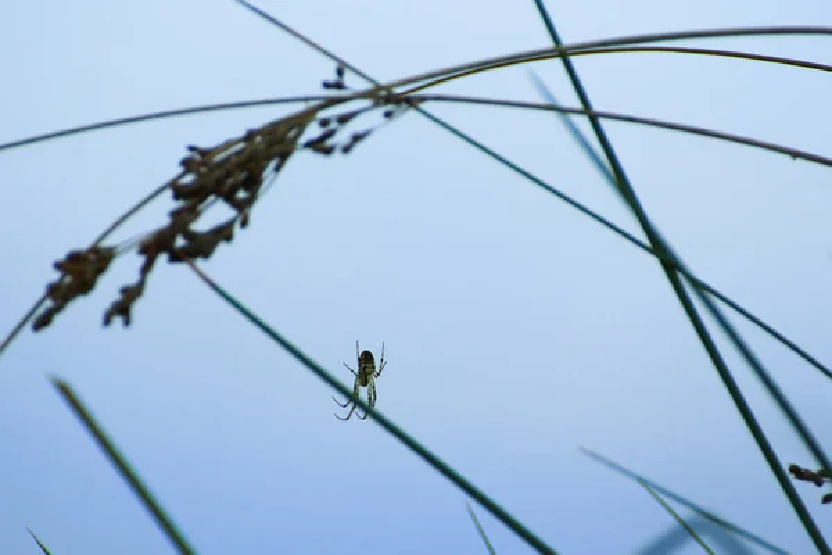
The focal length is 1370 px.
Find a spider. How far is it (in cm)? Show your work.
Position in the image: (364, 380)
Opposite edges: (348, 419), (382, 343)
Size in the image = √((382 - 348)² + (419 - 343)²) = 83 px
Physical size ≈ 1.7 cm
Depth = focal length · physical size / size in the image = 1370 · 1.7 / 83 = 28.1 cm
